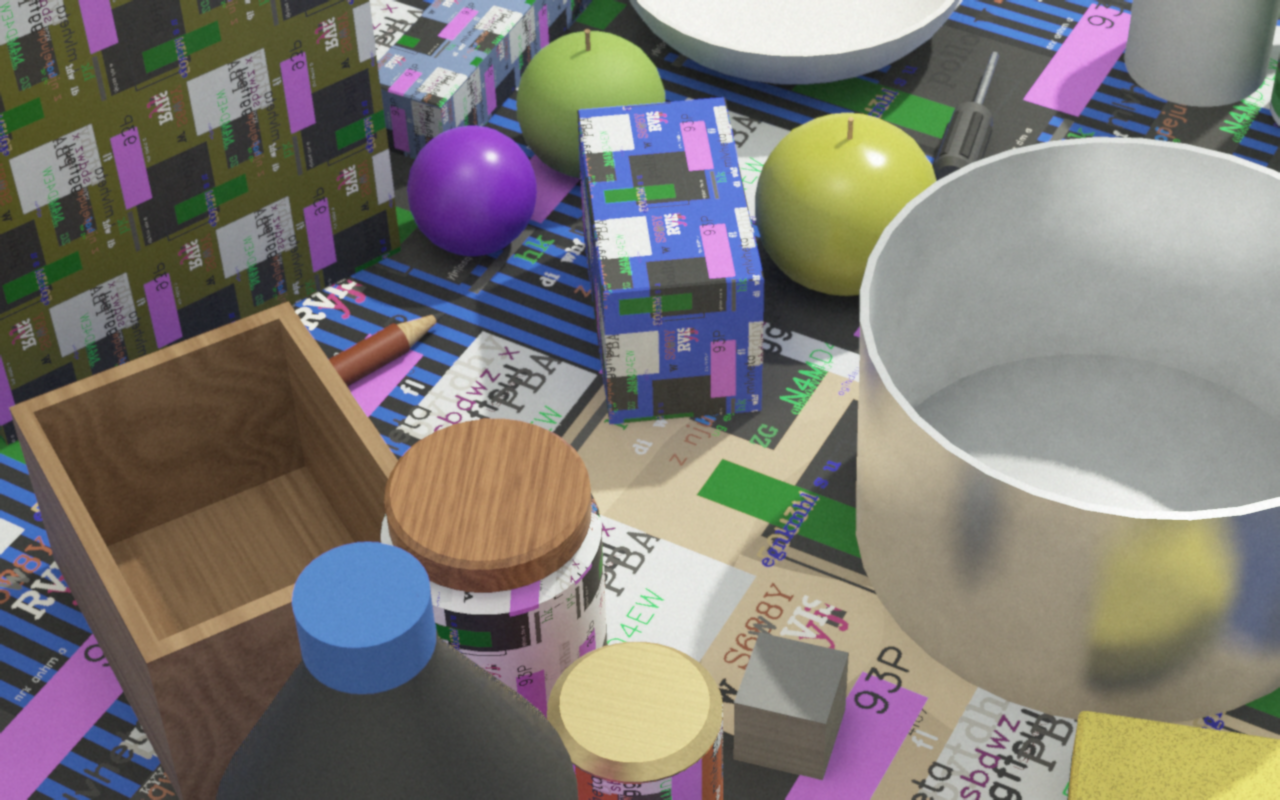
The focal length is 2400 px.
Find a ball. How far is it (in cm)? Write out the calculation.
Pixel: (472, 190)
Edges: (407, 191), (536, 191)
Size in pixels = 536 − 407 = 129 px
Real size ≈ 5.6 cm
Distance = focal length × real size ÷ size in pixels = 2400 × 5.6 ÷ 129 = 104.2 cm
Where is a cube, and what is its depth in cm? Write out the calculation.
Pixel: (790, 705)
Edges: (774, 768), (804, 643)
Size in pixels = √((804 − 774)² + (768 − 643)²) = 129 px
Real size ≈ 4.6 cm
Distance = focal length × real size ÷ size in pixels = 2400 × 4.6 ÷ 129 = 85.6 cm
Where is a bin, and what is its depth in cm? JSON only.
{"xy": [203, 520], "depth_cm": 95.4}
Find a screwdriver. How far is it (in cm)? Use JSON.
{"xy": [966, 131], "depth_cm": 109.0}
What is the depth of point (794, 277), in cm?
102.5
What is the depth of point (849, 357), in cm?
101.5
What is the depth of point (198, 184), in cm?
97.4
